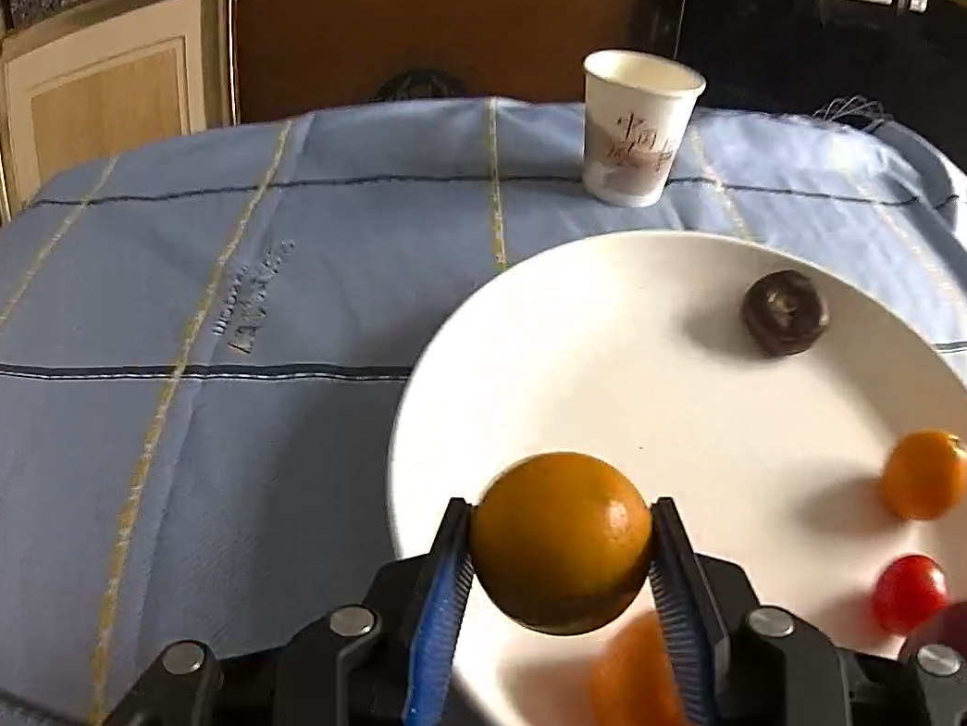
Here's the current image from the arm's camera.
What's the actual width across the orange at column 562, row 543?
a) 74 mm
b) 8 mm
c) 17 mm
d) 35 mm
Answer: d) 35 mm
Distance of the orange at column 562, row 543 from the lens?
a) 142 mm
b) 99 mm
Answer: b) 99 mm
